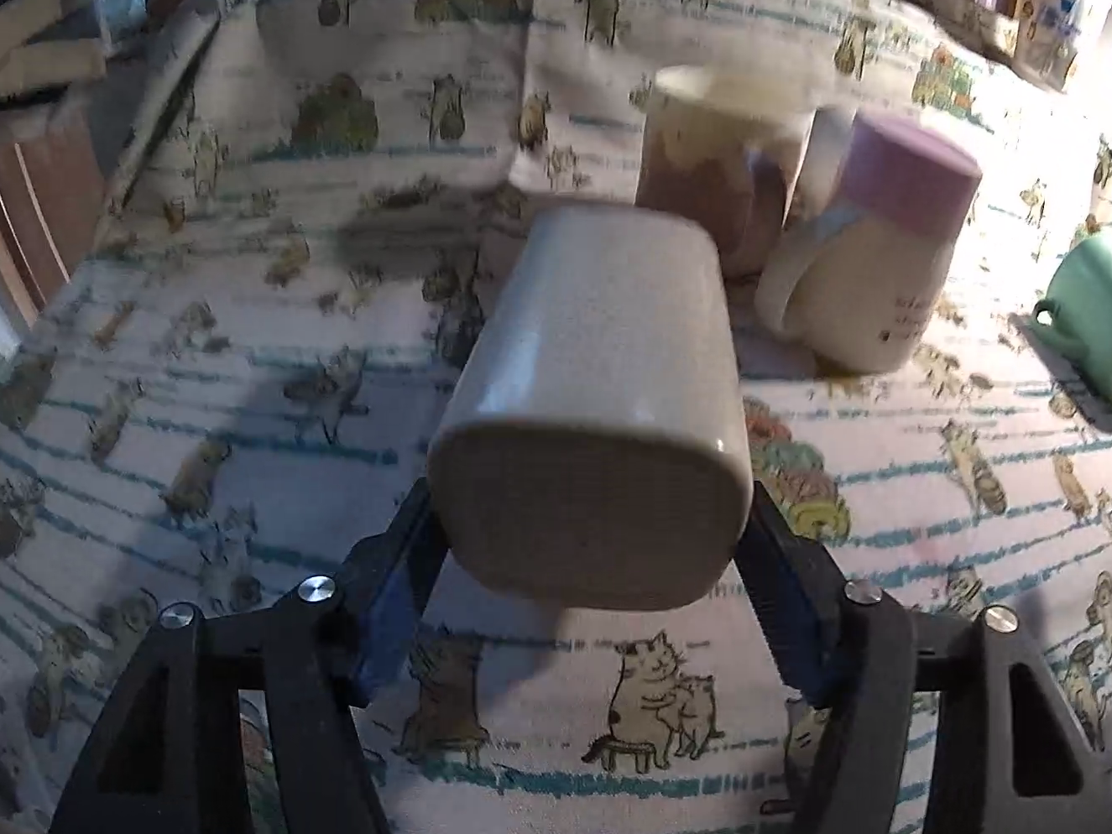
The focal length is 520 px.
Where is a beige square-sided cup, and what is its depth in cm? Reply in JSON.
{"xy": [597, 398], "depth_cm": 8.0}
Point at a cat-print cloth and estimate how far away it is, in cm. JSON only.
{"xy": [253, 382], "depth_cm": 19.0}
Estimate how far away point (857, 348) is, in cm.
21.0
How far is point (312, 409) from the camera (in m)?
0.182
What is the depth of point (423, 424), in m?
0.180
